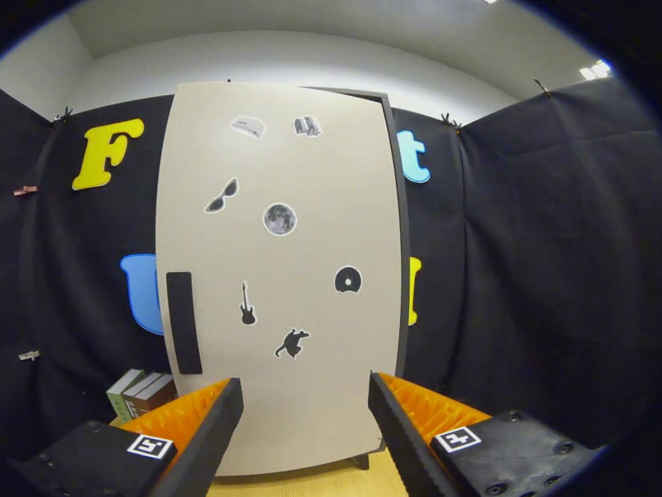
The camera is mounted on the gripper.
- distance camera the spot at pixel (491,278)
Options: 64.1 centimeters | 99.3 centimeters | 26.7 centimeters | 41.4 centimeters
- 99.3 centimeters
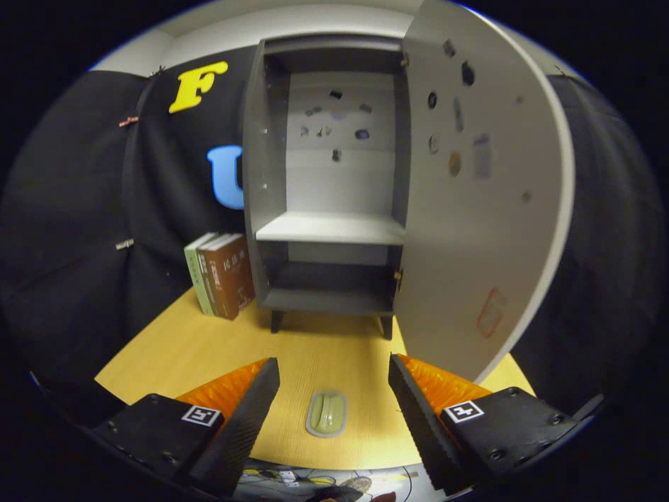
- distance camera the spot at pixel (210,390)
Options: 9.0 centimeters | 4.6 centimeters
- 9.0 centimeters
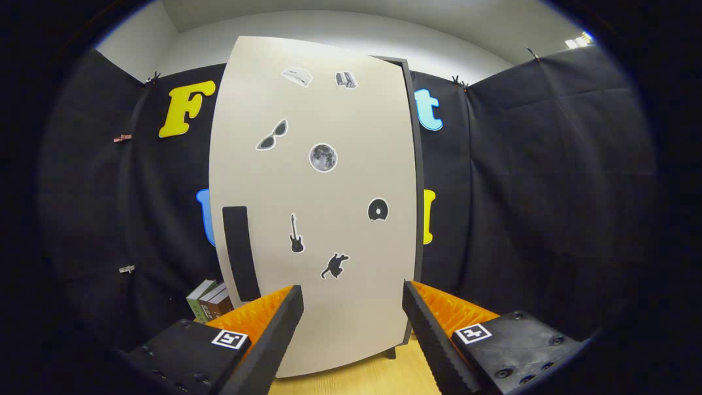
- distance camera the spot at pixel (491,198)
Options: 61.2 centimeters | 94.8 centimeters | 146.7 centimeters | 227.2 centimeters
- 94.8 centimeters
